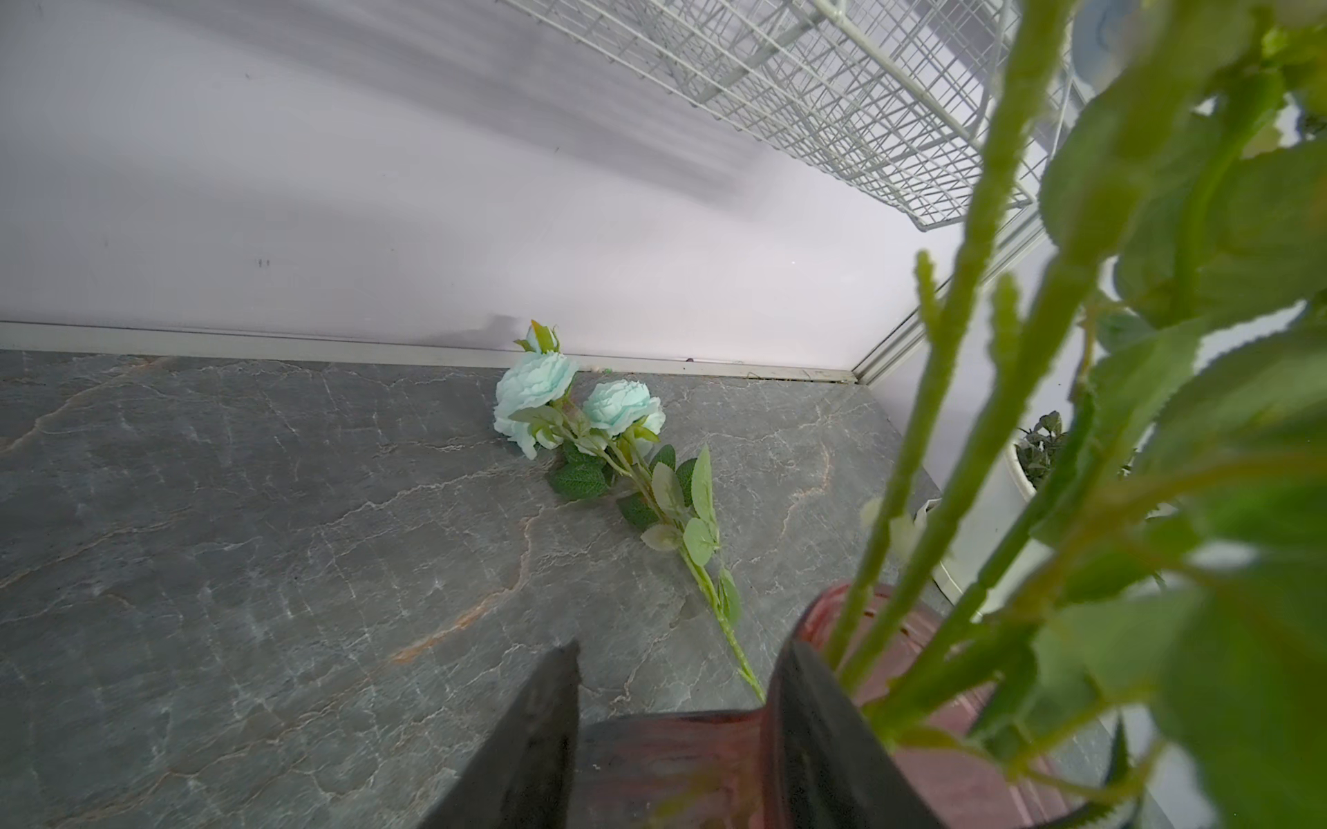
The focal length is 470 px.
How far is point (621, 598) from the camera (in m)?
0.327
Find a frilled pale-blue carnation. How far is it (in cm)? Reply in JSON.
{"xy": [619, 401], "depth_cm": 35.5}
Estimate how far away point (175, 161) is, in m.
0.236
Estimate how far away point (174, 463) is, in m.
0.242
